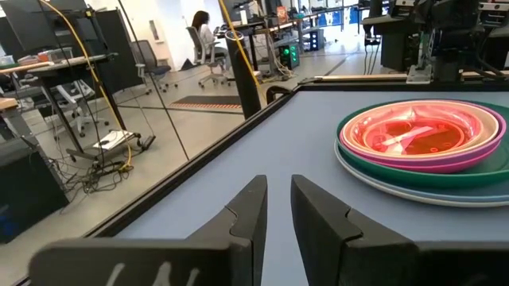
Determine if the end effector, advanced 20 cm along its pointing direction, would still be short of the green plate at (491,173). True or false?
false
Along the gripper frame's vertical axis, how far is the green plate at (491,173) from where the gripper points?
Shift 6.0 cm down.
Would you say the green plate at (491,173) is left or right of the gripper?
My answer: right.
